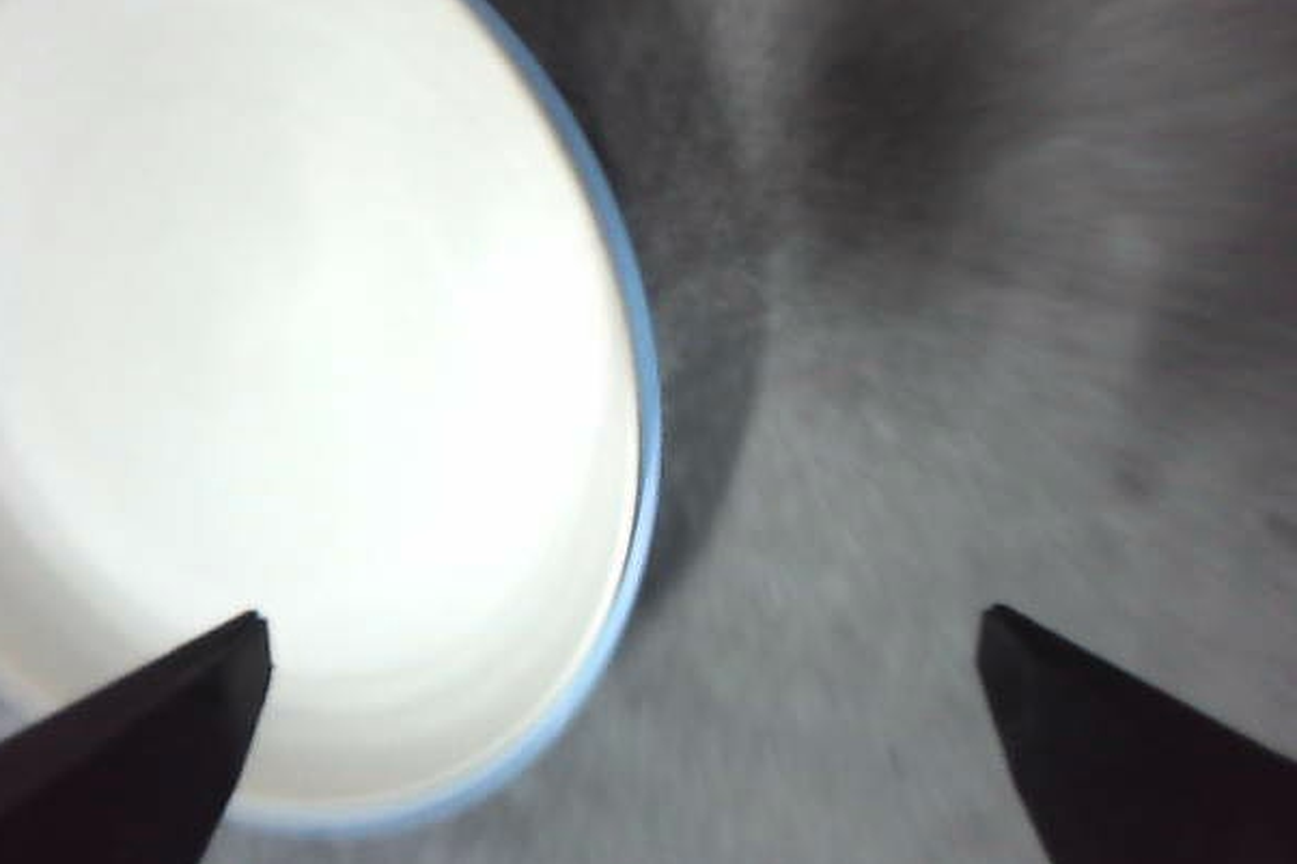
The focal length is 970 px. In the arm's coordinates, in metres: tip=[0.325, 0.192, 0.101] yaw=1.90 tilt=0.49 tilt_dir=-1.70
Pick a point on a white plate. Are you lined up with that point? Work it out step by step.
White plate: pixel (289, 335)
Where the gripper would land: (791, 505)
Offset right in the image ≈ -0.107 m
Offset up in the image ≈ 0.029 m
Image right, in the arm's axes = (cos(yaw), sin(yaw)) = (cos(1.90), sin(1.90)) = (-0.323, 0.946)
Image up, in the arm's axes = (-sin(yaw), cos(yaw)) = (-0.946, -0.323)
Move = offset right × image right + offset up × image up = -0.107 × (-0.323, 0.946) + 0.029 × (-0.946, -0.323) = (0.007, -0.111) m
Target = tip + move = (0.325, 0.192) + (0.007, -0.111) = (0.332, 0.081) m
Distance to move = √(0.007² + (-0.111)²) = 0.111 m
Lined up (within 0.02 m)? 0.111 ≥ 0.02, so no
